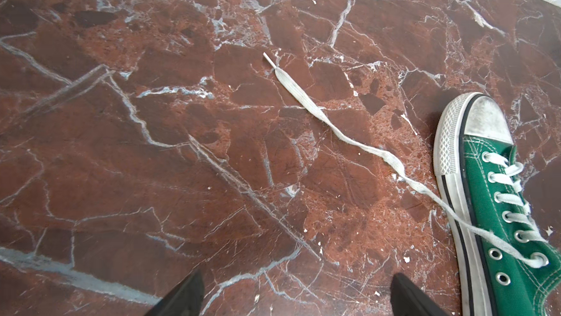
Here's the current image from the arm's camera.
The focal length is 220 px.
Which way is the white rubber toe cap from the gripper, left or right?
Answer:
right
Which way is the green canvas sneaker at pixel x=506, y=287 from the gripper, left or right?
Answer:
right
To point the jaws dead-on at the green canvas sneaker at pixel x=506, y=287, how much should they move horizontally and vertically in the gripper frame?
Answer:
right 6.8 inches and down 2.9 inches
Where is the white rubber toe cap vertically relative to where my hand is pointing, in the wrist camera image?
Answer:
up 1.0 inches
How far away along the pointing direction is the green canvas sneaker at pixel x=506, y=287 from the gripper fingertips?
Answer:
~2.0 inches
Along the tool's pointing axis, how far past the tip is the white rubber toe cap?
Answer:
~5.5 inches
